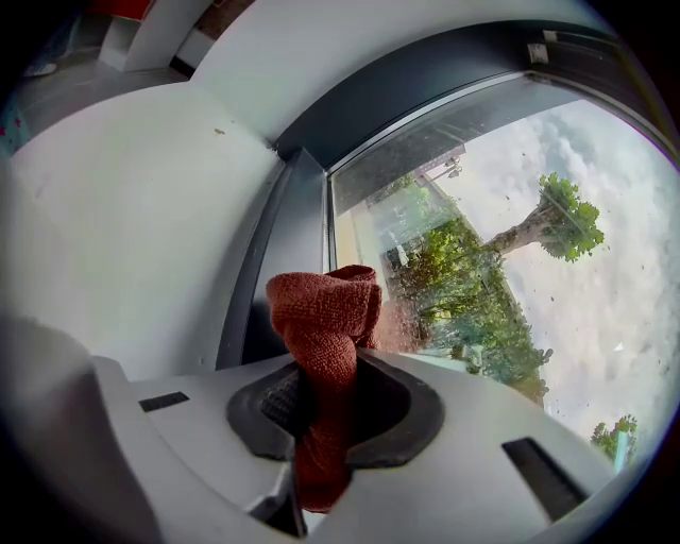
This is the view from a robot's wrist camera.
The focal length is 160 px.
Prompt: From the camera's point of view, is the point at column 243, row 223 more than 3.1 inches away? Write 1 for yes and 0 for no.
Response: 1

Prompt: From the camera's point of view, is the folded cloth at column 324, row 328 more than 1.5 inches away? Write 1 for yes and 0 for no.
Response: 1

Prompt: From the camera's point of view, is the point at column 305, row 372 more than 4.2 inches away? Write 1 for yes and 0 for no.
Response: 0

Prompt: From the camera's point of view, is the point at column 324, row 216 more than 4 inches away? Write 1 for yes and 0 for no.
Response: 1

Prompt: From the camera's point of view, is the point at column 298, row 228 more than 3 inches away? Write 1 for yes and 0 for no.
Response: 1

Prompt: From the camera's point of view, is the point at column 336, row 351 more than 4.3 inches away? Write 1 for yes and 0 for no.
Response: 0

